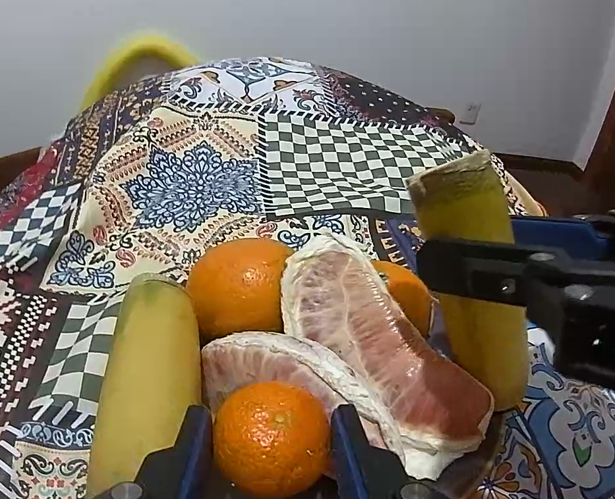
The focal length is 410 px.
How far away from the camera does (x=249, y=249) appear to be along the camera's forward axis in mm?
201

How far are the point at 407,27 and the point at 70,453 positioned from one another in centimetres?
152.7

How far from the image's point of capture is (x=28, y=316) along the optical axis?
205 millimetres

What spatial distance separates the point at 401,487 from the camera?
71 mm

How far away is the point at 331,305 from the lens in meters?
0.171

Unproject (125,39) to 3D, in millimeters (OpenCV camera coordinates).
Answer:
(-539, -681, 1054)

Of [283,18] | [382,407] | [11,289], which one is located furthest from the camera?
[283,18]

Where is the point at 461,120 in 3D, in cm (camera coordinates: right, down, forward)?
(66.4, -57.5, 160.6)

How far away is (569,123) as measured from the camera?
1730 mm

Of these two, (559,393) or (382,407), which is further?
(559,393)

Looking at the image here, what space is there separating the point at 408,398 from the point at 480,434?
1.39 inches

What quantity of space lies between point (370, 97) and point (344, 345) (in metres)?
0.430

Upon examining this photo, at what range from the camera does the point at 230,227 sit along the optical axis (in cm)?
29.0

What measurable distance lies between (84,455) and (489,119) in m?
1.887

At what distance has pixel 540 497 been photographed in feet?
0.462

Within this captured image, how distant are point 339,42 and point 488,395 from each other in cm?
136.8

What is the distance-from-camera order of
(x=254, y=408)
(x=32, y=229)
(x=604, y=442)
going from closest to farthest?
(x=254, y=408) → (x=604, y=442) → (x=32, y=229)

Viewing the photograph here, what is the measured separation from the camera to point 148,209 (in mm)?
321

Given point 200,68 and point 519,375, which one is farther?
point 200,68

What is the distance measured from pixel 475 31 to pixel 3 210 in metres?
1.610

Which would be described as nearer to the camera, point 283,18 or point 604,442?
point 604,442

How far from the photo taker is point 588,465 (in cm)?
15.1

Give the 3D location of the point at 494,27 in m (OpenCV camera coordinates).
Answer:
(0.748, -0.913, 1.326)
